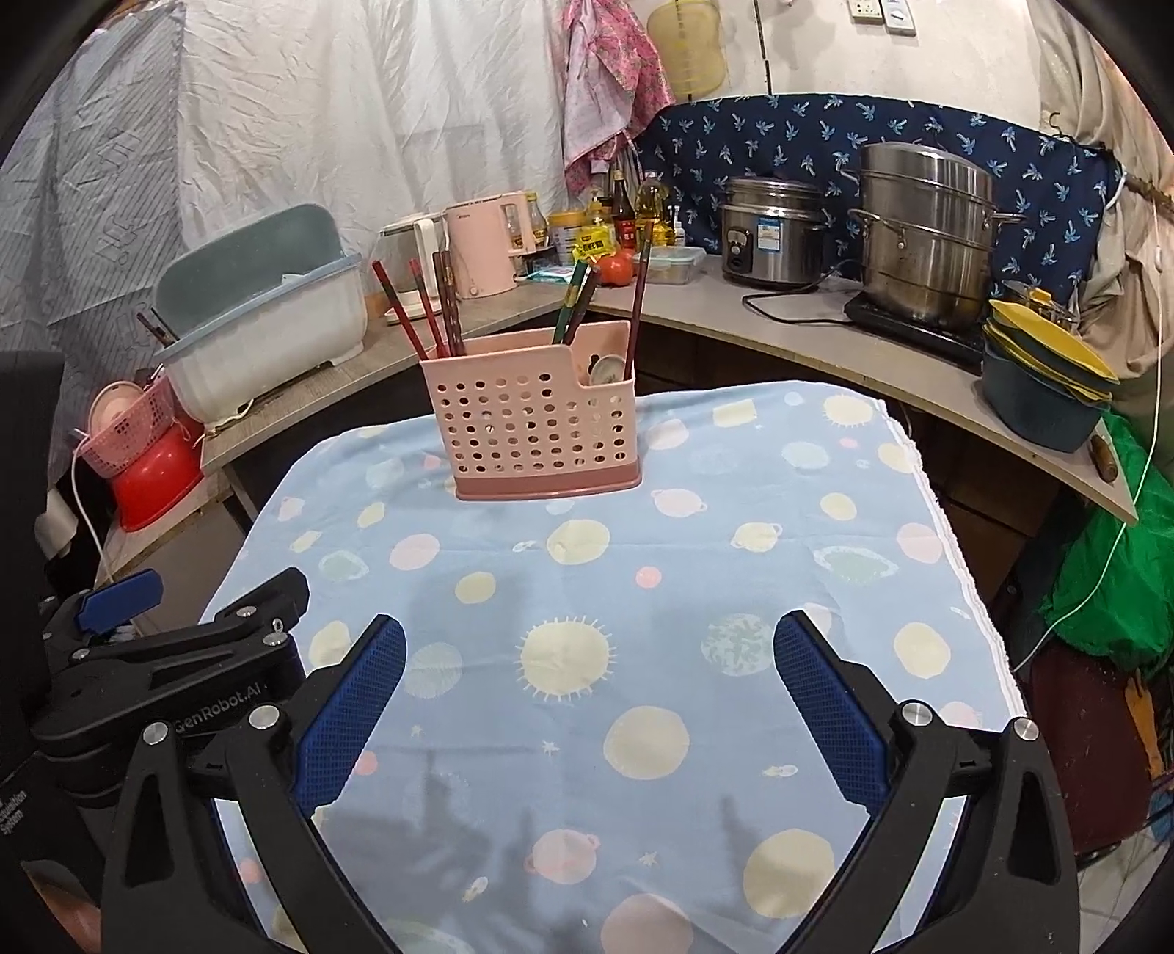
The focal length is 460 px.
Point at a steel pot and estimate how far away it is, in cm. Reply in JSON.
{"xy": [772, 220], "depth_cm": 78.0}
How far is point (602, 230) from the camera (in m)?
1.006
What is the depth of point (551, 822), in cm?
20.9
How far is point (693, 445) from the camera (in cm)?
46.5
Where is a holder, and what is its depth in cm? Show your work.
Location: (523, 432)
Endpoints: (438, 425), (635, 403)
Apparent span = √((635 − 438)² + (425 − 403)²) = 198 px
True span ≈ 18.0 cm
Depth = focal length × true span / apparent span = 460 × 18.0 / 198 = 41.8 cm
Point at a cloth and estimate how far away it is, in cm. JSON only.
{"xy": [588, 743], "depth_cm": 24.8}
